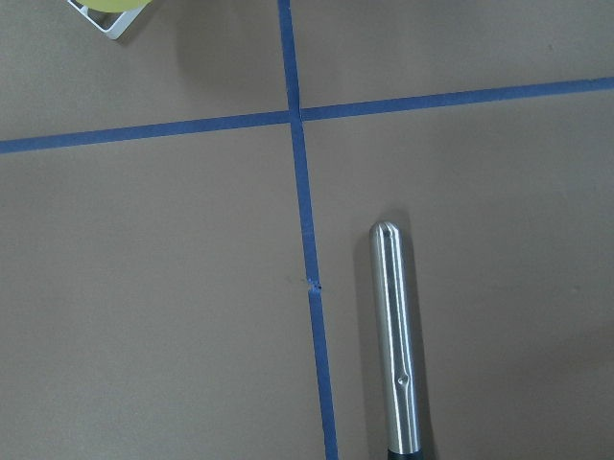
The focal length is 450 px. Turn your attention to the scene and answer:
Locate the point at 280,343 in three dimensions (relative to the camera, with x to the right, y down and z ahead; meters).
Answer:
(-0.021, 0.089, 0.356)

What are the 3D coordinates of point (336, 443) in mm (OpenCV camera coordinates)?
(23, 169, 357)

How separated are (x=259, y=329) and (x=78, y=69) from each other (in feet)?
0.822

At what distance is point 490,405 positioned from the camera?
1.172 feet

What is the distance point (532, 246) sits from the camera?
35.5cm

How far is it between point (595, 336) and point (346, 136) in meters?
0.256

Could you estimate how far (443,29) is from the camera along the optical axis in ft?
1.152

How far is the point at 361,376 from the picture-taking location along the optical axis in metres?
0.356

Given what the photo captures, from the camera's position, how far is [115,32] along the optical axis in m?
0.343

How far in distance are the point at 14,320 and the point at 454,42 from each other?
0.413 metres

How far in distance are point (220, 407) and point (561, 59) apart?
38.8cm

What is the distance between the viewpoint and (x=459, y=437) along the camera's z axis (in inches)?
14.08

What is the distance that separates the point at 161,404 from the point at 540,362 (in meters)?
0.305

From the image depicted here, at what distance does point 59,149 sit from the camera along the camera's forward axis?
0.353 meters

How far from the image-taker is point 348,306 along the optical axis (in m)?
0.355

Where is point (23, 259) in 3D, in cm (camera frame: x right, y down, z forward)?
(-22.6, 2.1, 35.4)

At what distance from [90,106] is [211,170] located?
0.108 metres

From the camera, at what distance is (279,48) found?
351mm
